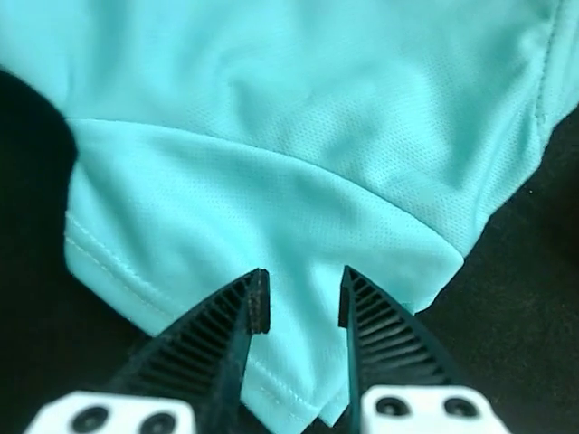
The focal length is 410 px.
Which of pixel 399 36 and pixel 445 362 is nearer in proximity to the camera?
pixel 445 362

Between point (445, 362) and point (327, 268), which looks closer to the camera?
point (445, 362)

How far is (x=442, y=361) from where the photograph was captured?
3.48 inches

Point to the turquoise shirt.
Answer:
[272, 136]

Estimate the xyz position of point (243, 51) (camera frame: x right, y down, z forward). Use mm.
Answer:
(-16, -62, 159)

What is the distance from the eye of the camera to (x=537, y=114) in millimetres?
164

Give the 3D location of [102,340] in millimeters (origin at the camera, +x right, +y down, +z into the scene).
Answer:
(-68, 48, 153)

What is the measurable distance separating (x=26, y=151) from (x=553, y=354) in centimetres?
22.7

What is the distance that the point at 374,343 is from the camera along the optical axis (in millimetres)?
95

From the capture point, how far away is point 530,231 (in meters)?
0.17

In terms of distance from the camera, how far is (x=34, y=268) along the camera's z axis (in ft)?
0.49

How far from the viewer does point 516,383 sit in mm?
175

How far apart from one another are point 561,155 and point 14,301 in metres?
0.22

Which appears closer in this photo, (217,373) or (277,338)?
(217,373)

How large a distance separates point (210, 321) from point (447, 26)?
141 mm

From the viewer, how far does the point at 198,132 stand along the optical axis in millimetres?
153

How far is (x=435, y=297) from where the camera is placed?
15.2cm

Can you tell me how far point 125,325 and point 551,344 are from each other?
0.18m
